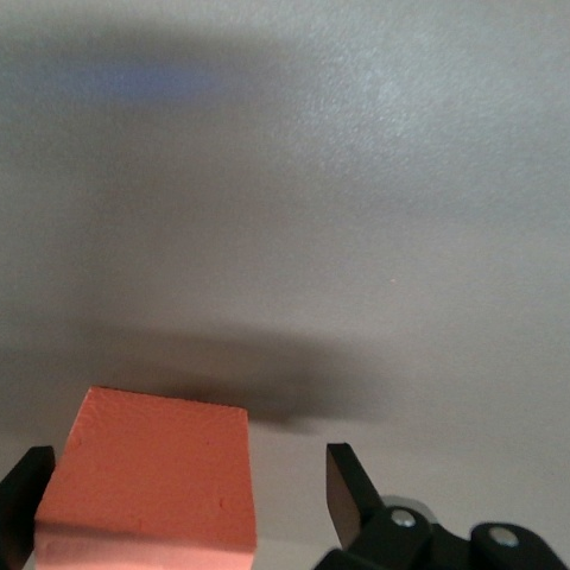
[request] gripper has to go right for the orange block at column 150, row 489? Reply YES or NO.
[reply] NO.
